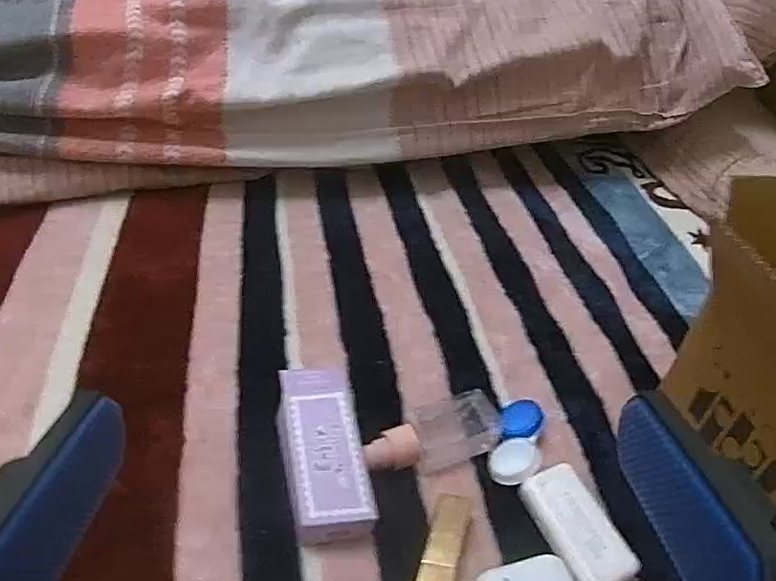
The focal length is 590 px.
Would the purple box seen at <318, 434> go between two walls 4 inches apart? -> Yes.
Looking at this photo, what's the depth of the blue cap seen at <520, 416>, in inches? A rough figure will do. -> 13 inches.
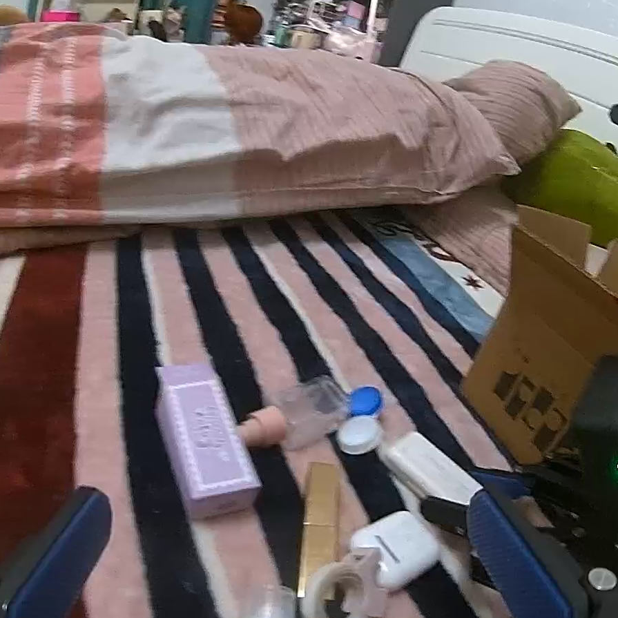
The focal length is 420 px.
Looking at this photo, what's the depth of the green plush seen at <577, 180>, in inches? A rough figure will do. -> 23 inches.
